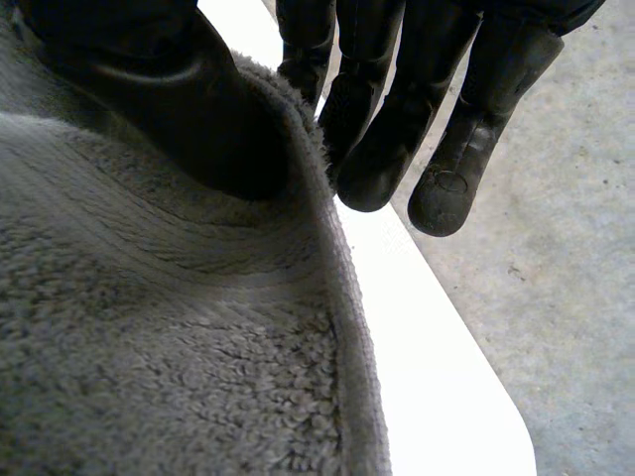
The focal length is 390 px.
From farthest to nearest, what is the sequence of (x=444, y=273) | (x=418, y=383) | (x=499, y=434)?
(x=444, y=273)
(x=499, y=434)
(x=418, y=383)

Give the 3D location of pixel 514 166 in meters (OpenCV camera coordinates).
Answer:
(0.284, -0.097, 0.551)

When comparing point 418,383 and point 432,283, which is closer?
point 418,383

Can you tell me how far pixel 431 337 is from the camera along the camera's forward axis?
0.480 m

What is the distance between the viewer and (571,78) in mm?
504

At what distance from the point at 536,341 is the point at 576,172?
0.253 meters

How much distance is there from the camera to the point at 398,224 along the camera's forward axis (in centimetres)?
60.9

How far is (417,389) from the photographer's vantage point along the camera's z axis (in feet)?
1.240

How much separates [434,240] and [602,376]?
0.302 metres

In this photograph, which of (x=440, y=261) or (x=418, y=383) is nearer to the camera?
(x=418, y=383)

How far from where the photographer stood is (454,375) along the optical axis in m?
0.475

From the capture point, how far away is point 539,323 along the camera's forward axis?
22.62 inches

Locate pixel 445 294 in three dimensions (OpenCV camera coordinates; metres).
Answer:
(0.211, 0.095, 0.623)

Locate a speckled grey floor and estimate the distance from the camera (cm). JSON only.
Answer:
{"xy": [566, 248], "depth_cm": 54.2}

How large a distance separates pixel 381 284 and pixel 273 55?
37.0 centimetres

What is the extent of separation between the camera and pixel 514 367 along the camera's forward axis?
601 millimetres

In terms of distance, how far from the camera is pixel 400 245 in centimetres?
57.1

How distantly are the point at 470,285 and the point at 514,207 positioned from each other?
13.4cm
